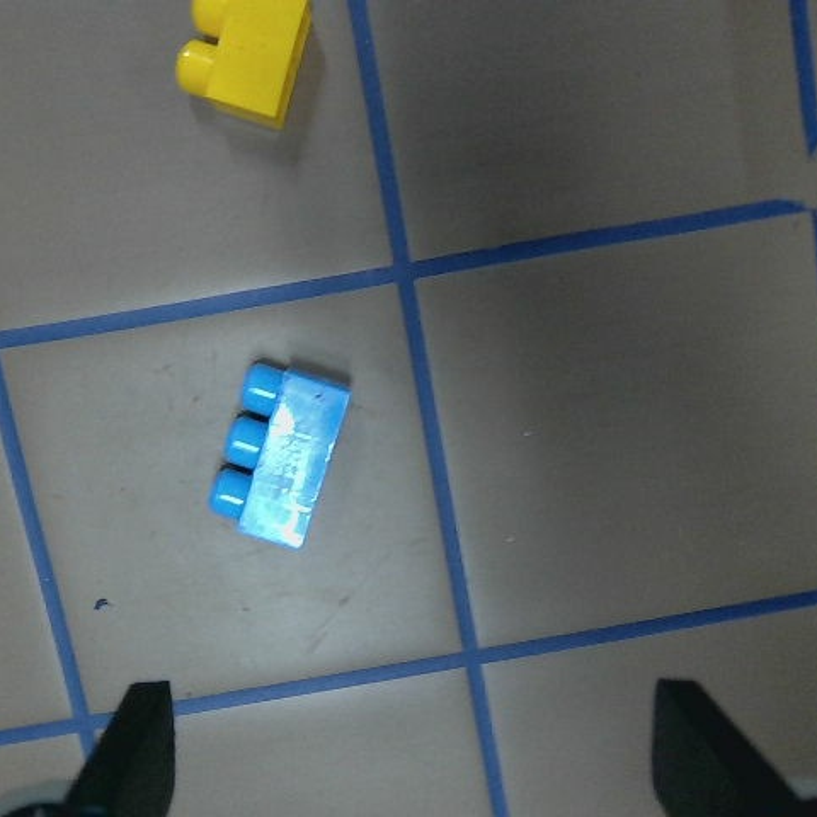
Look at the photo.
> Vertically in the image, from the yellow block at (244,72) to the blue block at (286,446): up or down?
Down.
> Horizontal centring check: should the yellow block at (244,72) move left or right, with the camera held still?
Right.
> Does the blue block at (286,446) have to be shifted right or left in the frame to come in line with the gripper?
Right.
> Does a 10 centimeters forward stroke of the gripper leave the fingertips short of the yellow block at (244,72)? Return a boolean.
True
